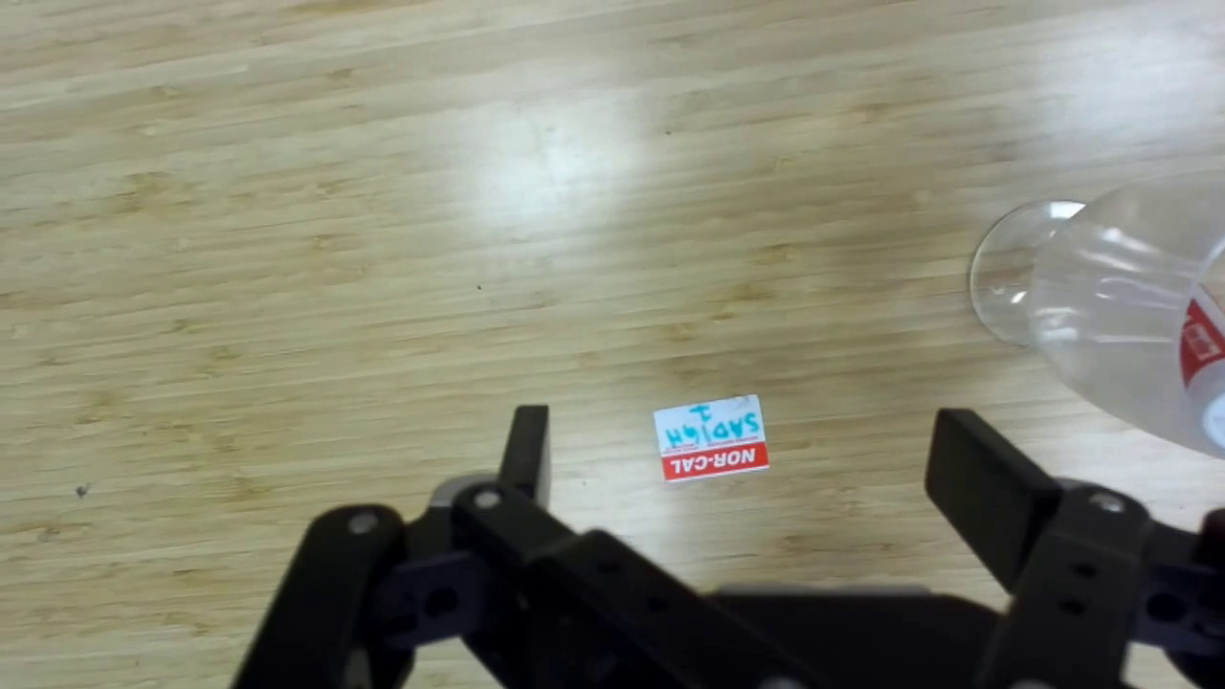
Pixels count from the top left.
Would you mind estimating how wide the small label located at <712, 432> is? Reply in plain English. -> About 5.1 cm, judging by the image.
